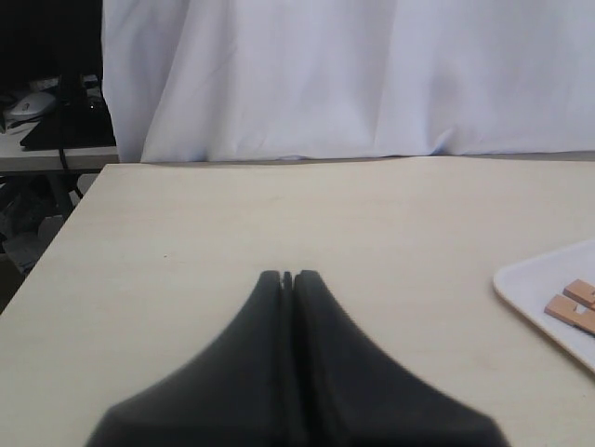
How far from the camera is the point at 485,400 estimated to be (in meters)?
0.316

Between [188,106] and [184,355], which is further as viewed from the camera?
[188,106]

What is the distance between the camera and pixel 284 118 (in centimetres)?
64.7

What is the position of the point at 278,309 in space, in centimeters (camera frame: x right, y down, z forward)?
(-0.4, 2.3, 10.0)

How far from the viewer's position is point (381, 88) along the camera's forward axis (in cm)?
63.3

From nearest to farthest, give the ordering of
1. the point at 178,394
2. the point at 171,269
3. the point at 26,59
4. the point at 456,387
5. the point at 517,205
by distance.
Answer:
1. the point at 178,394
2. the point at 456,387
3. the point at 171,269
4. the point at 517,205
5. the point at 26,59

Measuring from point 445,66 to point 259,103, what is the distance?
259mm

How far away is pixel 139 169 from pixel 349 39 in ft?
1.145

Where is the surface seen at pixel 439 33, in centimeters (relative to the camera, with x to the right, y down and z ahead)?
(18.8, -22.1, 60.6)

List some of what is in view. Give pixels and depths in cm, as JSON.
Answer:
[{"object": "table", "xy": [112, 270], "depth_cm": 46.8}]

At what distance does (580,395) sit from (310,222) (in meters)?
0.305

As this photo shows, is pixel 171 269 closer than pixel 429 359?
No

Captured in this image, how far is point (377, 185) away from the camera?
615mm

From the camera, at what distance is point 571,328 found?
1.222 feet

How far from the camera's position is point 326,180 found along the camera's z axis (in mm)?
632

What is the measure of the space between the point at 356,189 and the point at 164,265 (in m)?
0.268

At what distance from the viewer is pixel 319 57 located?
2.023ft

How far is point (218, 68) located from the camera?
61.3 cm
